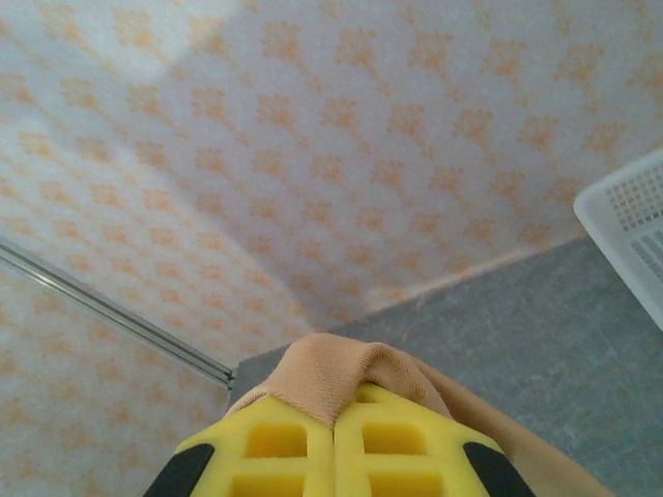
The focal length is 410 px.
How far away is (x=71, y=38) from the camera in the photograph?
0.523 m

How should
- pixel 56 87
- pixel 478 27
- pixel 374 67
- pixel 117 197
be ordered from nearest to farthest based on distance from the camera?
1. pixel 478 27
2. pixel 374 67
3. pixel 56 87
4. pixel 117 197

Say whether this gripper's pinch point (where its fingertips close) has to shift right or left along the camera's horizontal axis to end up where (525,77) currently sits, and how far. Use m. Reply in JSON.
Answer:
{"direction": "right", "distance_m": 0.244}

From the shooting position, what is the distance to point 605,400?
1.687ft

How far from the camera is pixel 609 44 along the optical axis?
0.482 m

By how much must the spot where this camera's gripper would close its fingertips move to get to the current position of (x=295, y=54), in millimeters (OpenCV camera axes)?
(-52, -281, 425)

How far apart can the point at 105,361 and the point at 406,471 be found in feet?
3.306

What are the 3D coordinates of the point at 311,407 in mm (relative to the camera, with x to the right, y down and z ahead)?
(-5, 30, 75)

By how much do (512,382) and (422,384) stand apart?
0.585m

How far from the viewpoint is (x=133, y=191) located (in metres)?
0.695

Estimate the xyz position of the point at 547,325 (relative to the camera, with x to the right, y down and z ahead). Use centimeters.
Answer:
(32.6, 12.4, 62.0)

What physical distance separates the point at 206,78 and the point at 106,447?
0.761 meters

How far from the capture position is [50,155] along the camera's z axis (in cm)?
65.5

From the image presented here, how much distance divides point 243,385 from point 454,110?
80.5 centimetres

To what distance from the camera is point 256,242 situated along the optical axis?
0.764 metres

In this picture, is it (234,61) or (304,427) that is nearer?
(304,427)

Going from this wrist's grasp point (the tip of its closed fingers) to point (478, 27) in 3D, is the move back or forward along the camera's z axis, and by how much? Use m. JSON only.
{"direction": "forward", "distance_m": 0.387}

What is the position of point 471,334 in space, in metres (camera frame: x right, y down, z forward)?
(0.234, 0.155, 0.694)

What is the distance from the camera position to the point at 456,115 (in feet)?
1.837

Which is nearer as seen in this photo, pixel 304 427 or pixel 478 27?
pixel 304 427

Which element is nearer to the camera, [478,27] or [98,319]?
[478,27]

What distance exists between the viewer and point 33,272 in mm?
830

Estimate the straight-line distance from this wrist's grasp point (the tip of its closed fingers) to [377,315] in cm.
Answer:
78.7

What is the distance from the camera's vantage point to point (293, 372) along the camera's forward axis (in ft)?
0.275

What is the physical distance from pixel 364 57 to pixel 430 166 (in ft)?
0.629

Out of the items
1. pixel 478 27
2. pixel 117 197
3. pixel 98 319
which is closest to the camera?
pixel 478 27

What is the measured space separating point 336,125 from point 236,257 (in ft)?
1.142
